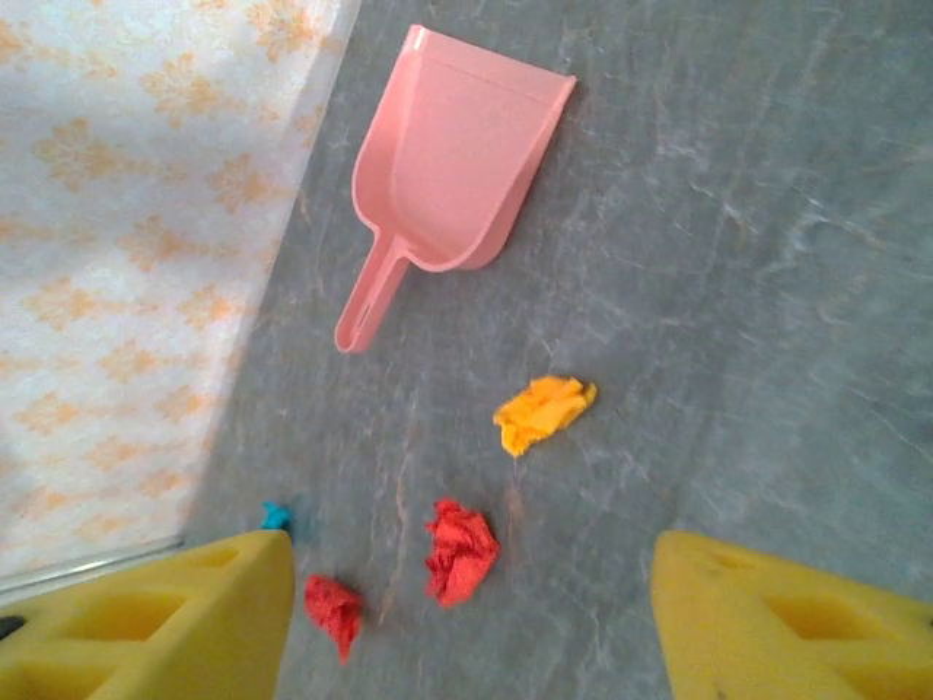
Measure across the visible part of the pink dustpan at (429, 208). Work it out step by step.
Physical span ≈ 19.0 cm
Edge pixels: (384, 317), (494, 53)
Span in pixels = √((494 − 384)² + (317 − 53)²) = 286 px
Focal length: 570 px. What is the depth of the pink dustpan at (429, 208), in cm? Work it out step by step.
Depth = focal length × physical span / span in pixels = 570 × 19.0 / 286 = 37.9 cm
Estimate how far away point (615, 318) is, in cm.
28.2
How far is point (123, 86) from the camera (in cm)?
41.9
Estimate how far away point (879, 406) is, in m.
0.20
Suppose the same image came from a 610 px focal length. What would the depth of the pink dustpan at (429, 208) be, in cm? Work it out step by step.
Depth = focal length × physical span / span in pixels = 610 × 19.0 / 286 = 40.5 cm
